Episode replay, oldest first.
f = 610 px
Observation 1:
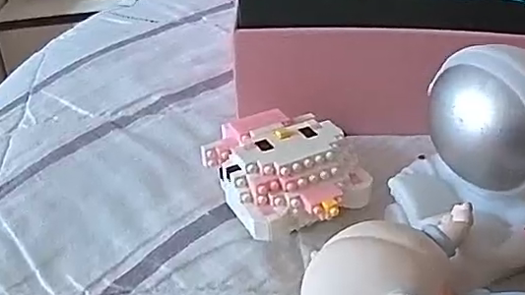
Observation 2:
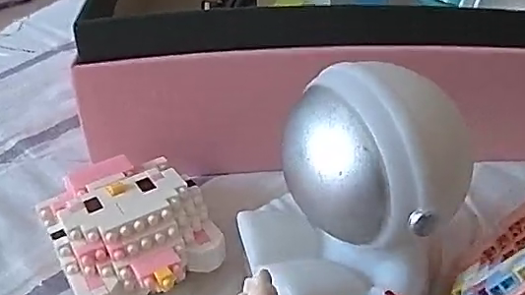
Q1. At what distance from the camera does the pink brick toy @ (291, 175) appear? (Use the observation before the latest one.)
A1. roughly 18.0 cm

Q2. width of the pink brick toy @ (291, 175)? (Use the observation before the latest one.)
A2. roughly 4.2 cm

